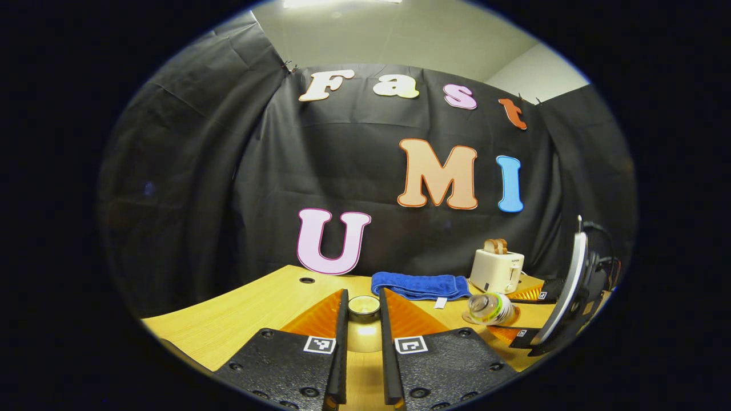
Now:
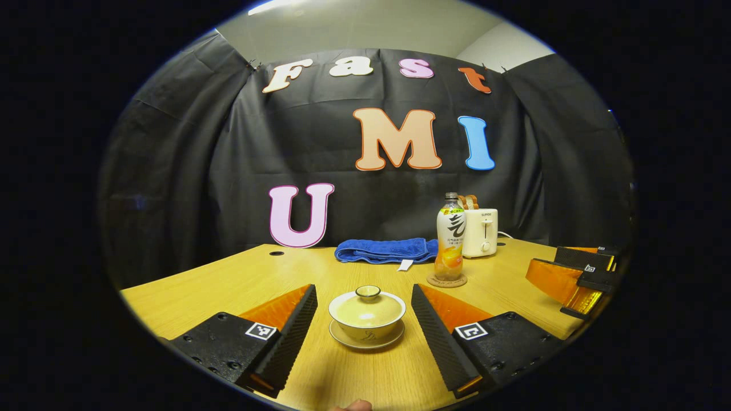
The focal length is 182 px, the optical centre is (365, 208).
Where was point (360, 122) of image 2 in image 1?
[405, 154]
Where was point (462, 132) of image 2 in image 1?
[498, 173]
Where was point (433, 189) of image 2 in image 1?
[466, 229]
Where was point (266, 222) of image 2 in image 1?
[294, 244]
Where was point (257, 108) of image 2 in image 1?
[291, 118]
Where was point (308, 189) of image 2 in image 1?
[343, 217]
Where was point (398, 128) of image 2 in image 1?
[442, 164]
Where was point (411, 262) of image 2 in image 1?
[445, 300]
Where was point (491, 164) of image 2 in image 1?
[520, 207]
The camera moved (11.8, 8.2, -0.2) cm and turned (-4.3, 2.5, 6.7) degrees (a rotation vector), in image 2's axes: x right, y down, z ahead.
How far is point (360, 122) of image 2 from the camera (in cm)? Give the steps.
Same point in image 1: (405, 154)
Lens distortion: too large to triangulate
Estimated depth ≈ 69.5 cm
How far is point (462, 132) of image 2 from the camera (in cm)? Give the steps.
Same point in image 1: (498, 173)
Lens distortion: too large to triangulate
Estimated depth ≈ 66.9 cm
